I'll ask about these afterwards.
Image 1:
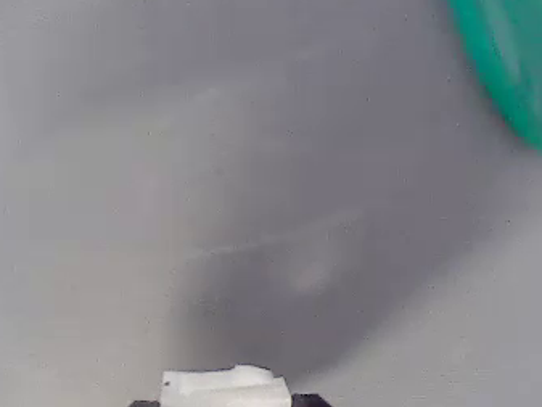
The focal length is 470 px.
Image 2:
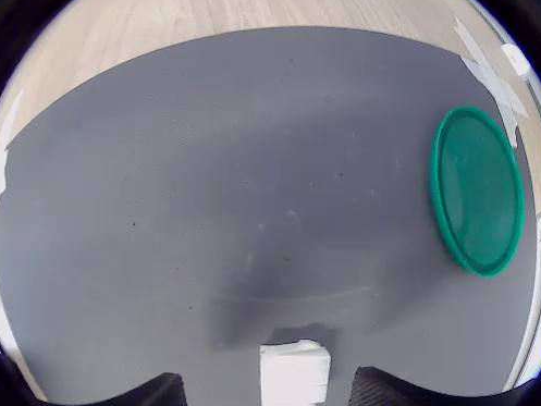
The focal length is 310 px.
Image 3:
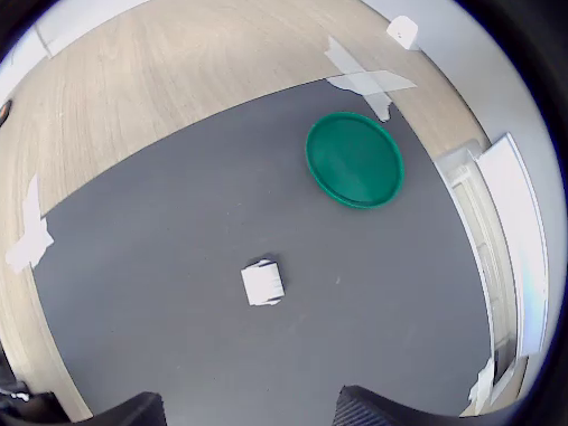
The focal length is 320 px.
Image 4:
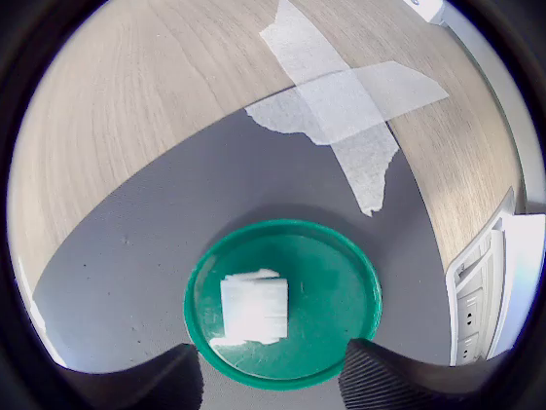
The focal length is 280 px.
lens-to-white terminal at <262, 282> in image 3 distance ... 8.3 inches.
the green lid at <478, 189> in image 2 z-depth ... 4.4 inches.
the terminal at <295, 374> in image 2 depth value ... 3.6 inches.
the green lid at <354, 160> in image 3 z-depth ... 9.9 inches.
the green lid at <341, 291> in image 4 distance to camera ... 4.3 inches.
